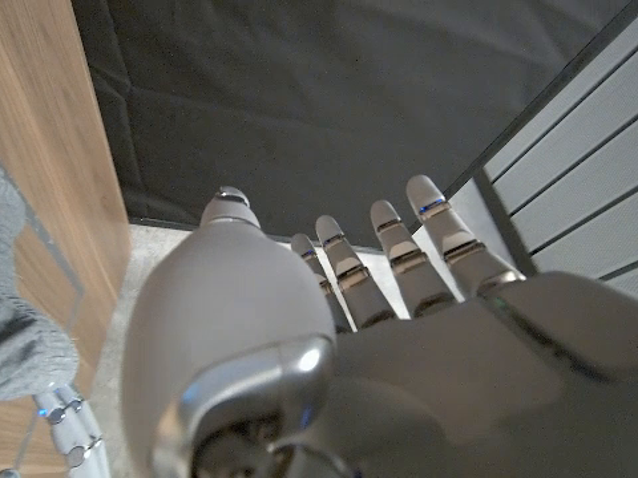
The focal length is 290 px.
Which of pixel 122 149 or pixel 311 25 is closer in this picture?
pixel 311 25

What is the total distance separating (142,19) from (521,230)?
59.32 inches

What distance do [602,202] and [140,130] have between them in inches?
58.15

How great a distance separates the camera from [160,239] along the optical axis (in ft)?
2.828

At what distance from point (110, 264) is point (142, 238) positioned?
189mm

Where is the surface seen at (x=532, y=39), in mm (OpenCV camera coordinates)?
(338, -292, 512)

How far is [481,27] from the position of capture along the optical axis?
490mm

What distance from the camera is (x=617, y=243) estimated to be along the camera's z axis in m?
1.101

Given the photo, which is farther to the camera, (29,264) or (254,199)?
(254,199)

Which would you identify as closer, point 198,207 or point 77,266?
point 77,266

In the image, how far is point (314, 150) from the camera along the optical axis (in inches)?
25.44

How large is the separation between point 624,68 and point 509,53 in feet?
3.053

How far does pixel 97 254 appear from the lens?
57.9 cm

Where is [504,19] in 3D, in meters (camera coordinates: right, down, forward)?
(0.279, -0.306, 0.484)

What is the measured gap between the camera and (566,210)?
1.224 metres

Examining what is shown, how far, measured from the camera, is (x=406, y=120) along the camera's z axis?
0.608 metres

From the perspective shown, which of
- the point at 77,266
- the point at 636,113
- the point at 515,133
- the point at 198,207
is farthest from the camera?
the point at 636,113

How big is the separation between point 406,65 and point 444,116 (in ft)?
0.454

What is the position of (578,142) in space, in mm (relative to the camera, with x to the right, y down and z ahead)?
(967, -328, 1196)

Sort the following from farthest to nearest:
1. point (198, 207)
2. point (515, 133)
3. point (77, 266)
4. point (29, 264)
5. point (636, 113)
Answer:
point (636, 113) > point (198, 207) > point (515, 133) > point (77, 266) > point (29, 264)

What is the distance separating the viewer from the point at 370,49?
49.8 centimetres

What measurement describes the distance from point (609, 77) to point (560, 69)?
33.38 inches

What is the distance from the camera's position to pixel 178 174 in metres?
0.668
